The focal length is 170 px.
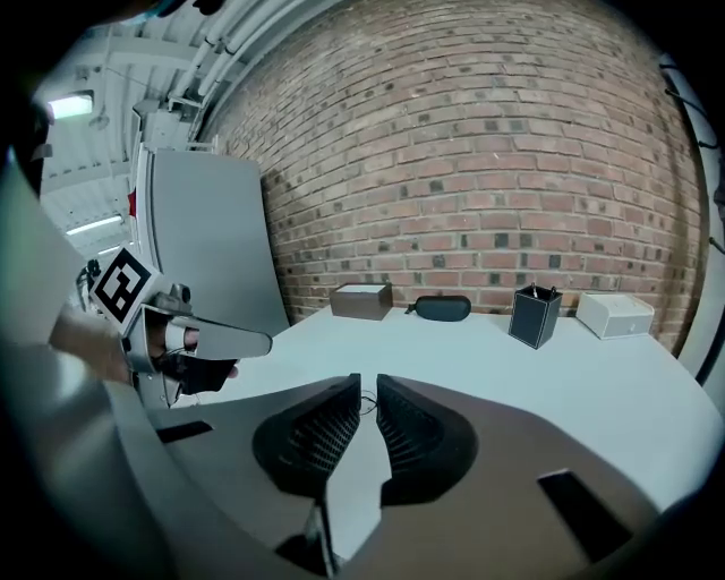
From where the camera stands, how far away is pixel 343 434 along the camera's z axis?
8.2cm

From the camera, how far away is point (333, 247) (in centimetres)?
68.9

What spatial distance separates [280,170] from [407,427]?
1.008 metres

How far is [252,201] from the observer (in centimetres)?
65.7

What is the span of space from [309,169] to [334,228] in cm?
29.2

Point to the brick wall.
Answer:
(509, 170)

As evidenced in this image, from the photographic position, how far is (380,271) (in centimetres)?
62.9

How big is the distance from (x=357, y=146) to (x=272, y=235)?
0.620 m

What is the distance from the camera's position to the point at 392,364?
1.165 feet

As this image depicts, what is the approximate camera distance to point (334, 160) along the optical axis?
0.560 meters

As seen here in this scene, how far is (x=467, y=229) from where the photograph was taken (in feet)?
1.494

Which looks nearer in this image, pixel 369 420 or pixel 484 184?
pixel 369 420

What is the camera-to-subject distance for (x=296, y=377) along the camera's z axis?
0.345 m

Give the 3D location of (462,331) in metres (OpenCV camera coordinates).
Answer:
(0.263, 0.108, 0.421)

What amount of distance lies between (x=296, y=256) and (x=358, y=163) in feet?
1.668

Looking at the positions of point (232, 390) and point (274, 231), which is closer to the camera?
point (232, 390)

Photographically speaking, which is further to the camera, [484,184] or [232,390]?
[484,184]

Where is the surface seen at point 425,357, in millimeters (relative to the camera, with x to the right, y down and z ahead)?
(134, 148, 359)
